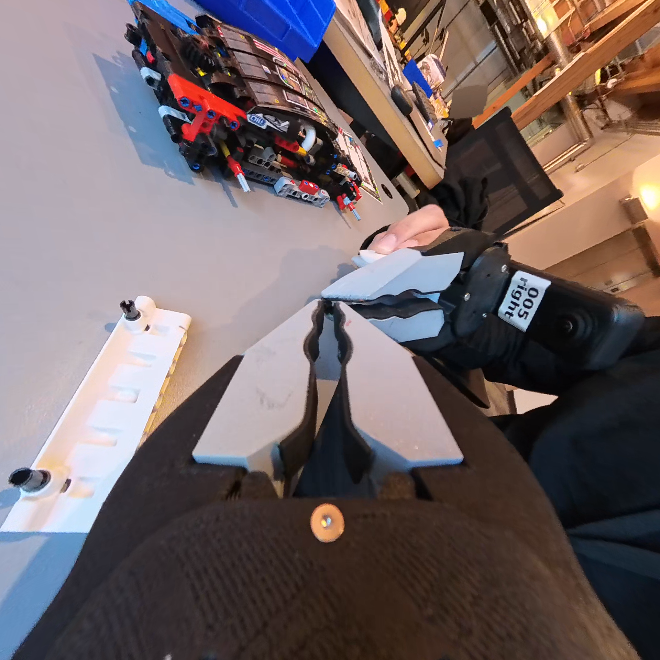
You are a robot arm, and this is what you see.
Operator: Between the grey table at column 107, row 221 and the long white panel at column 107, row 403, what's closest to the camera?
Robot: The long white panel
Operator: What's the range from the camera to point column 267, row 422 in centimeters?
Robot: ~7.2 centimetres
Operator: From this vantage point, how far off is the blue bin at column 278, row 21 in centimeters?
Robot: ~37.3 centimetres
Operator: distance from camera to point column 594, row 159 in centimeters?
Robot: ~475.8 centimetres
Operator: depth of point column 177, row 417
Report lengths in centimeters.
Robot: ~7.4 centimetres
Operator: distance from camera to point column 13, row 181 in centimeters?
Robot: ~12.2 centimetres
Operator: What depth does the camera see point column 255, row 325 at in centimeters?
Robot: ~18.0 centimetres
